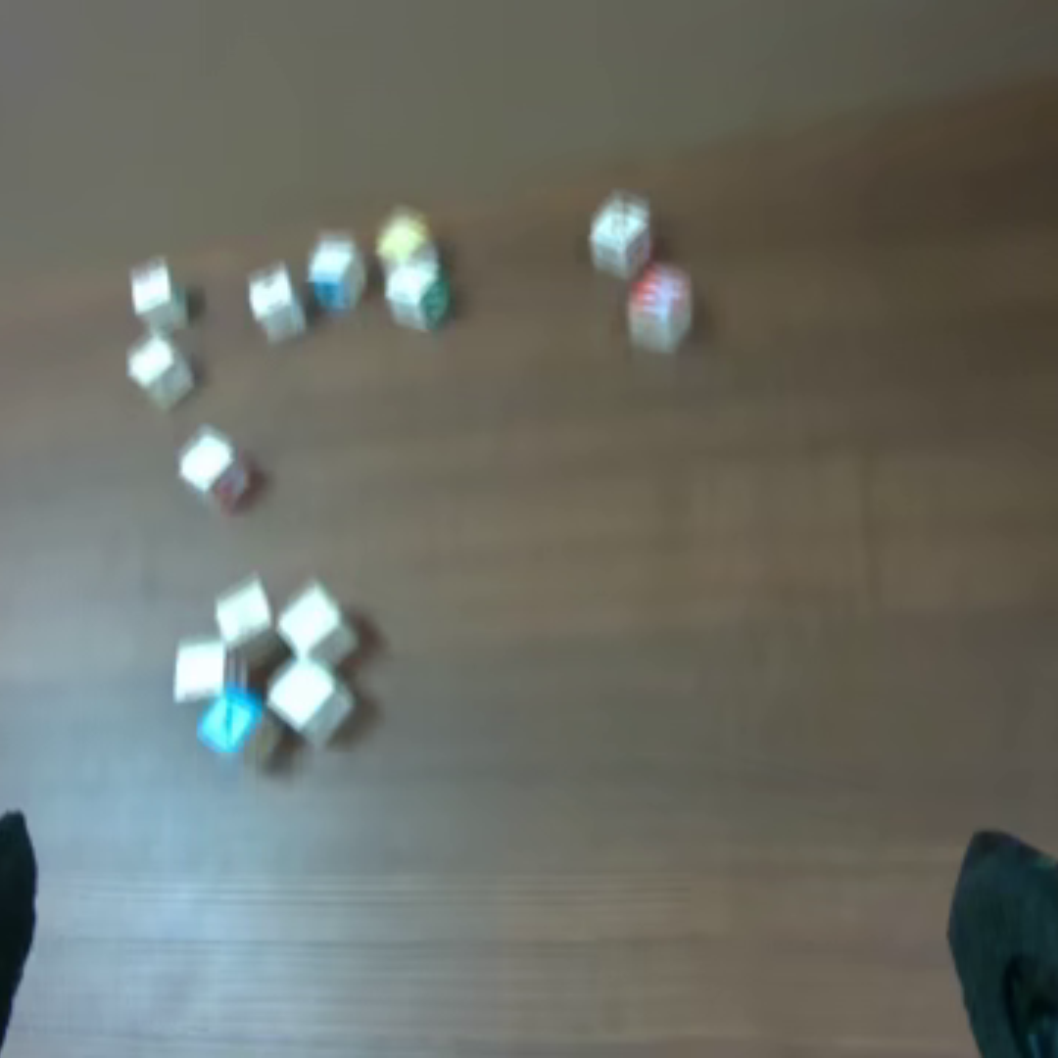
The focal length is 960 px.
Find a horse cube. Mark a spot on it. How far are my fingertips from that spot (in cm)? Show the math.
Where the fingertips would meet: pixel (491, 876), depth ≈ 9.5 cm
Horse cube: pixel (336, 268), depth ≈ 68.6 cm
Forward = object depth - fingertip depth = 68.6 - 9.5 = 59.1 cm
Right of the fingertips ≈ -11.3 cm
Down from the fingertips ≈ -22.0 cm
Straight-line distance = √(forward² + right² + down²) = √(59.1² + (-11.3)² + (-22.0)²) = 64.1 cm
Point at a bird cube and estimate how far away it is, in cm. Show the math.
Location: (624, 221)
Opposite edges: (621, 195), (621, 277)
Span in the image = 277 - 195 = 82 px
Real span ≈ 5.4 cm
Distance from the camera = focal length · real span / span in the image = 960 · 5.4 / 82 = 63.2 cm
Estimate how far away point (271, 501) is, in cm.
62.5
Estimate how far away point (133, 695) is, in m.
0.574
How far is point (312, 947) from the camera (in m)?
0.467
